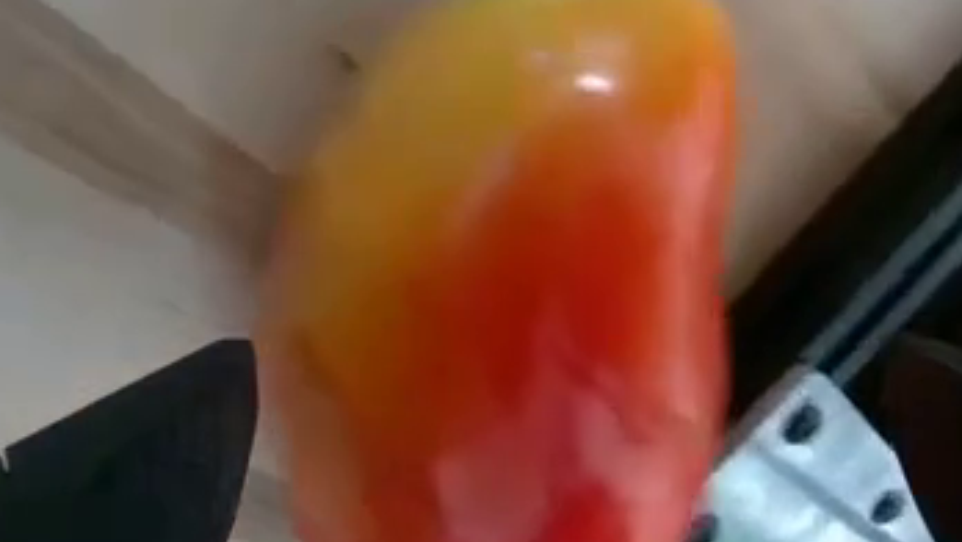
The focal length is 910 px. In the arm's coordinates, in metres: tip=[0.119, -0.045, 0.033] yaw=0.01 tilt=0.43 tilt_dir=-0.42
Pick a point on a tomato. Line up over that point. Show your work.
Tomato: at (493, 311)
Where the gripper would land: (603, 402)
Gap right in the picture ≈ -0.015 m
Gap up in the picture ≈ 0.017 m
Picture right, in the arm's axes = (cos(yaw), sin(yaw)) = (cos(0.01), sin(0.01)) = (1.000, 0.010)
Picture up, in the arm's axes = (-sin(yaw), cos(yaw)) = (-0.010, 1.000)
Move = gap right × picture right + gap up × picture up = -0.015 × (1.000, 0.010) + 0.017 × (-0.010, 1.000) = (-0.015, 0.017) m
New position = tip + move = (0.119, -0.045) + (-0.015, 0.017) = (0.104, -0.028) m
Distance to move = √((-0.015)² + 0.017²) = 0.023 m
Already lined up (within 0.02 m)? 0.023 ≥ 0.02, so no
